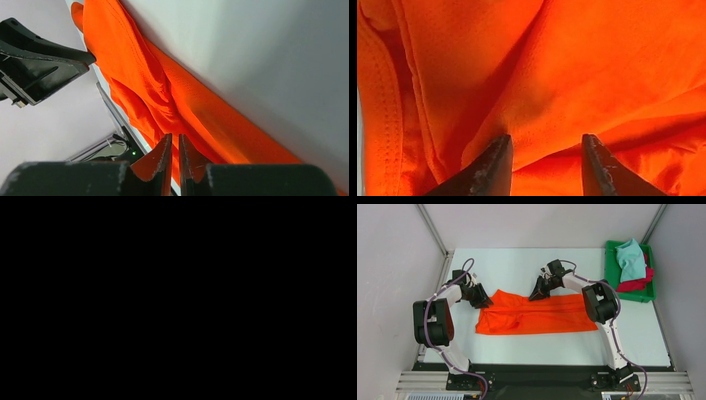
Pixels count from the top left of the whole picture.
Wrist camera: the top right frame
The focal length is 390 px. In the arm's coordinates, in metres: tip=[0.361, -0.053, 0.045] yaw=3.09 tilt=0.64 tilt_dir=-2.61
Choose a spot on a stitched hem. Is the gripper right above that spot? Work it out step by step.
Stitched hem: pixel (380, 106)
Going straight down, the gripper lands at: (519, 113)
Gap right in the picture ≈ -0.051 m
Gap up in the picture ≈ 0.011 m
Picture right, in the arm's axes = (cos(yaw), sin(yaw)) = (cos(3.09), sin(3.09)) = (-0.999, 0.052)
Picture up, in the arm's axes = (-sin(yaw), cos(yaw)) = (-0.052, -0.999)
Move = gap right · picture right + gap up · picture up = -0.051 · (-0.999, 0.052) + 0.011 · (-0.052, -0.999) = (0.050, -0.014) m
Target = tip + move = (0.361, -0.053) + (0.050, -0.014) = (0.411, -0.067) m
Distance to move = √(0.050² + (-0.014)²) = 0.052 m
Lined up (within 0.02 m)? 0.052 ≥ 0.02, so no
